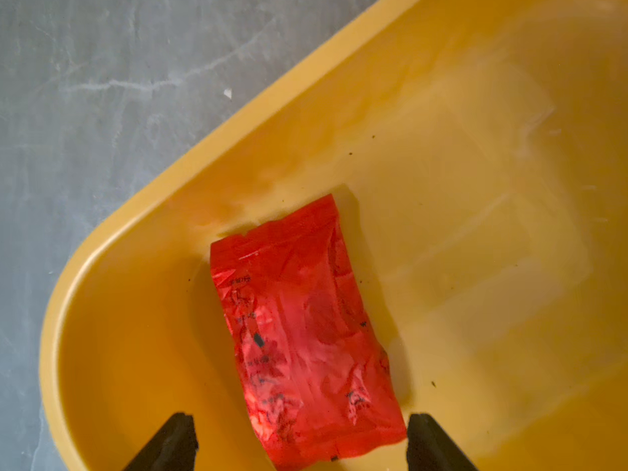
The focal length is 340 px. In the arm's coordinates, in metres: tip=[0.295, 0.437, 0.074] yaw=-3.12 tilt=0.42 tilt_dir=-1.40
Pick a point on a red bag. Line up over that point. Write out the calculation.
Red bag: at (309, 355)
Where the gripper would land: (301, 383)
Offset right in the picture ≈ 0.003 m
Offset up in the picture ≈ 0.010 m
Picture right, in the arm's axes = (cos(yaw), sin(yaw)) = (cos(-3.12), sin(-3.12)) = (-1.000, -0.022)
Picture up, in the arm's axes = (-sin(yaw), cos(yaw)) = (0.022, -1.000)
Move = offset right * picture right + offset up * picture up = 0.003 * (-1.000, -0.022) + 0.010 * (0.022, -1.000) = (-0.003, -0.010) m
Goal = tip + move = (0.295, 0.437) + (-0.003, -0.010) = (0.292, 0.427) m
Length of the move = sqrt((-0.003)^2 + (-0.010)^2) = 0.010 m
Lined up to begin with (within 0.02 m)? 0.010 < 0.02, so yes
